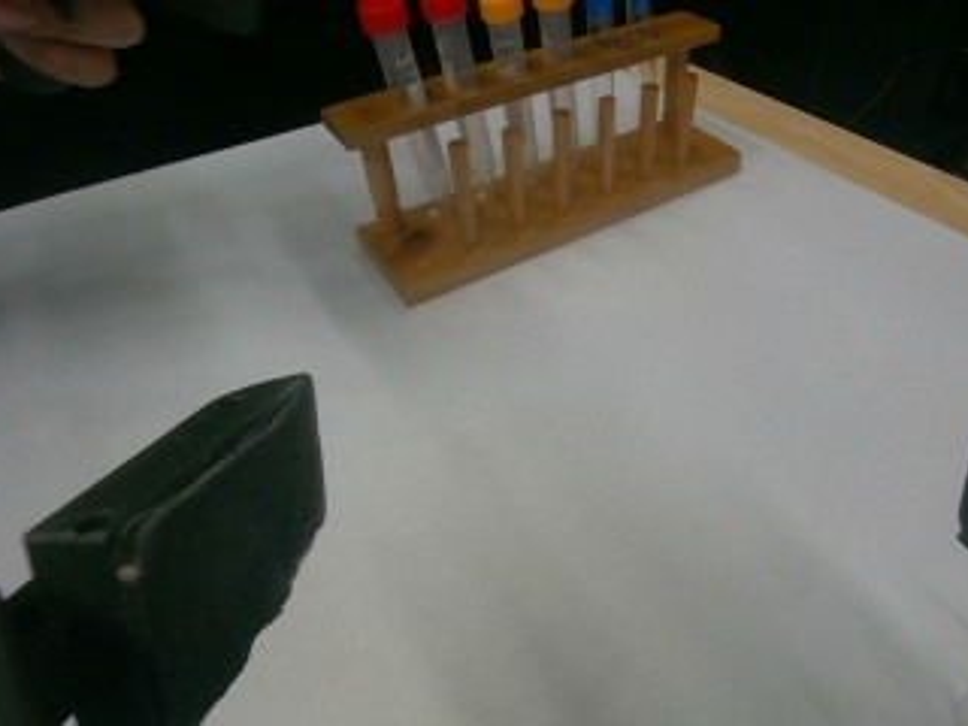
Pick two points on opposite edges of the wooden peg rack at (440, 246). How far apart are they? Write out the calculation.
Real span ≈ 19.6 cm
Edges: (376, 204), (690, 114)
Span in the image = √((690 - 376)² + (204 - 114)²) = 327 px
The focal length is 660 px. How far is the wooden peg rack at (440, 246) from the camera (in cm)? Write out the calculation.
Distance from the camera = focal length × real span / span in the image = 660 × 19.6 / 327 = 39.6 cm
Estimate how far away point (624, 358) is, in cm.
31.6
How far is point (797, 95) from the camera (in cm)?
148.6
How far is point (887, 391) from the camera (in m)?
0.296
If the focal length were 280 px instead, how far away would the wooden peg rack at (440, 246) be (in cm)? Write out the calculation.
Distance from the camera = focal length × real span / span in the image = 280 × 19.6 / 327 = 16.8 cm
